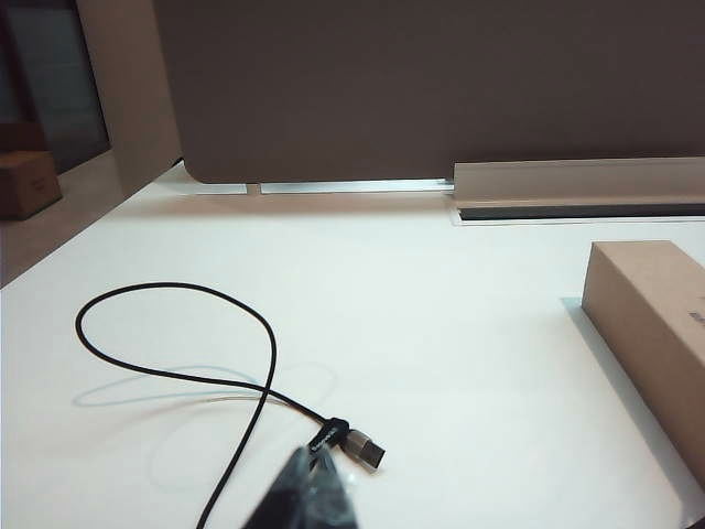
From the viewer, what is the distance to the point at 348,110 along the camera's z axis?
74.0 centimetres

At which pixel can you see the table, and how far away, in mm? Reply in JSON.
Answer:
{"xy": [441, 285], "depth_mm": 512}

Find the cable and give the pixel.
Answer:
(176, 285)

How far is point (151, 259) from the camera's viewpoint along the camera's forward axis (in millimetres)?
597

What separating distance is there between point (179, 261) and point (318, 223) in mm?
192

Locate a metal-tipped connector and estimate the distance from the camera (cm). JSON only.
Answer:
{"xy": [364, 447], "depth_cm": 30.5}

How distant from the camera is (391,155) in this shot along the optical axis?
0.771 m

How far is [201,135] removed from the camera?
77.5cm

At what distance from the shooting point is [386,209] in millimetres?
727

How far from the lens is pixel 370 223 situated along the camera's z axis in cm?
68.2

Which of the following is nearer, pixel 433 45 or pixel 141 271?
pixel 141 271

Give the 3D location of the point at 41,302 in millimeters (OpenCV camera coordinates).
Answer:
(-326, 37, 511)

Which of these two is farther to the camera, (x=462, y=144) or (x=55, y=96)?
(x=55, y=96)

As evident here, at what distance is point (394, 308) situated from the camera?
47.6 centimetres

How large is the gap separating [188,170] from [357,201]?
0.278 m

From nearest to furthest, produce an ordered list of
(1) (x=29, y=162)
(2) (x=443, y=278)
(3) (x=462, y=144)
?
(2) (x=443, y=278) → (3) (x=462, y=144) → (1) (x=29, y=162)

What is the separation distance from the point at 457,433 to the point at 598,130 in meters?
0.586

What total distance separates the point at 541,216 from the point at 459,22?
282 mm

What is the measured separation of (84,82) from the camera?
3605 mm

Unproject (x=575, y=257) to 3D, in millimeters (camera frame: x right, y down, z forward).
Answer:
(239, -10, 562)

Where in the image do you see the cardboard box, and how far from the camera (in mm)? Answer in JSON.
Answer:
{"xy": [651, 330], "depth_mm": 338}
